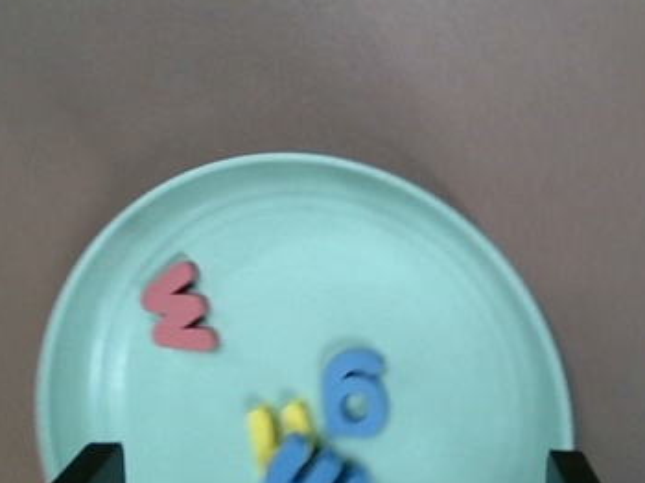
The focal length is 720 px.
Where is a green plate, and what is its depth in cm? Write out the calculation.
Position in the image: (325, 253)
Opposite edges: (37, 400), (568, 400)
Apparent size = 568 - 37 = 531 px
Physical size ~ 19.7 cm
Distance = focal length * physical size / apparent size = 720 * 19.7 / 531 = 26.7 cm
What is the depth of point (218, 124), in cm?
28.2
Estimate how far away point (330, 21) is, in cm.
27.2
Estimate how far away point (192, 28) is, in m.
0.28
